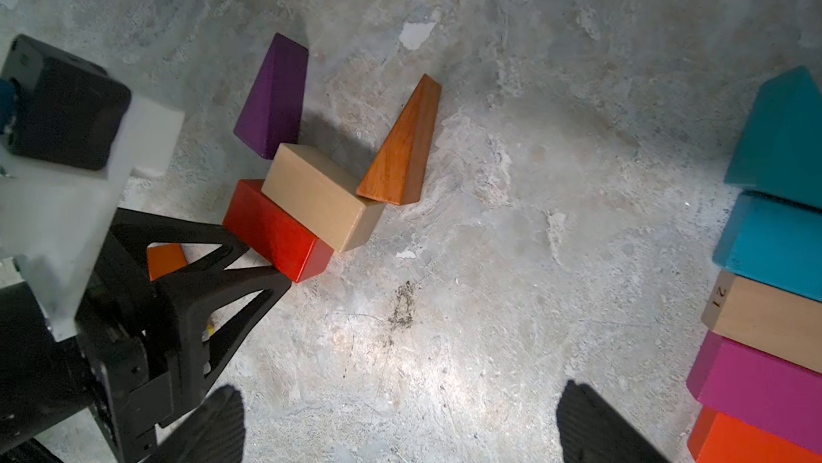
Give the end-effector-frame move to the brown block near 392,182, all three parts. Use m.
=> Left: 0.003 m / up: 0.014 m / forward: 0.118 m
